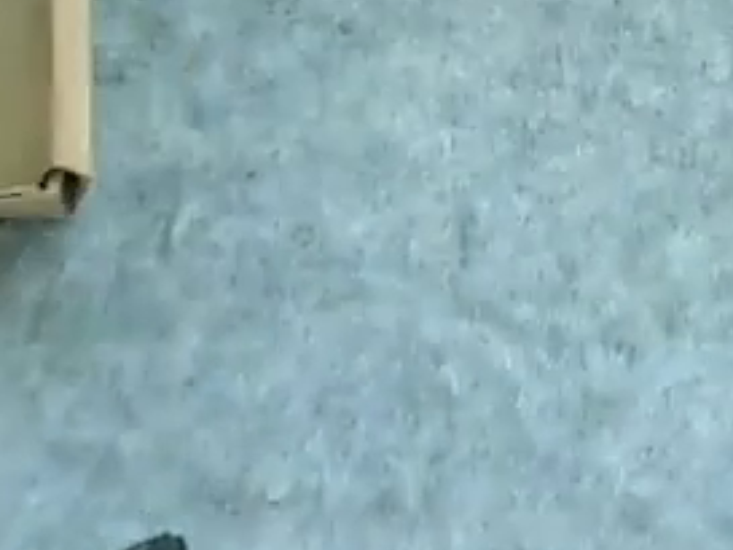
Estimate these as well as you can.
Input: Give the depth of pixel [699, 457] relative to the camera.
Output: 24.5 centimetres.
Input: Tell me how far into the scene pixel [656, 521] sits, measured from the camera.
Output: 24.2 centimetres.
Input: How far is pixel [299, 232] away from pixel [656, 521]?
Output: 9.2 centimetres.
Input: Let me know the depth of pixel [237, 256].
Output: 23.0 centimetres.
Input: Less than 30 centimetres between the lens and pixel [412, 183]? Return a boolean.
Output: True
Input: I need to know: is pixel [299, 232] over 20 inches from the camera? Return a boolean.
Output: False
